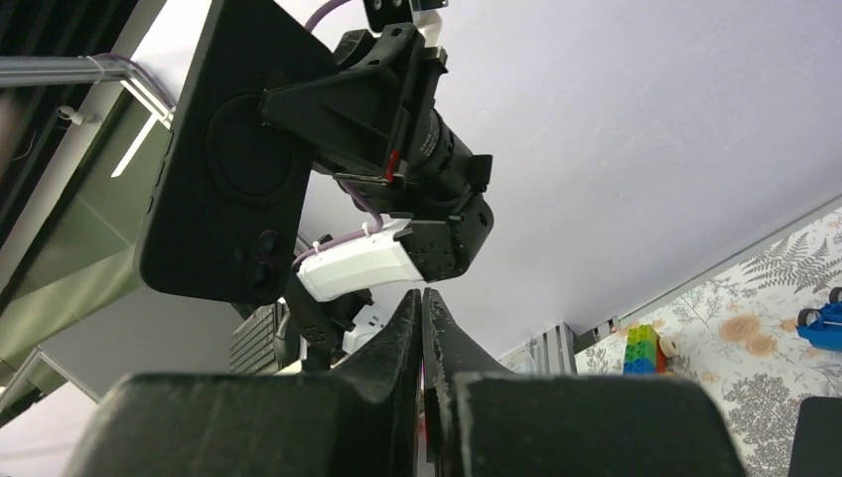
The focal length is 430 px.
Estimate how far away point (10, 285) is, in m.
3.290
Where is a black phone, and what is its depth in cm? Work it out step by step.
Location: (226, 201)
Edge pixels: (171, 133), (308, 172)
Size in the image = √((308 − 171)² + (172 − 133)²) = 142 px
Physical size ≈ 7.1 cm
Depth = focal length × physical size / size in the image = 430 × 7.1 / 142 = 21.5 cm
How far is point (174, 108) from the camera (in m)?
0.797
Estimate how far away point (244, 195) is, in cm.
20.8
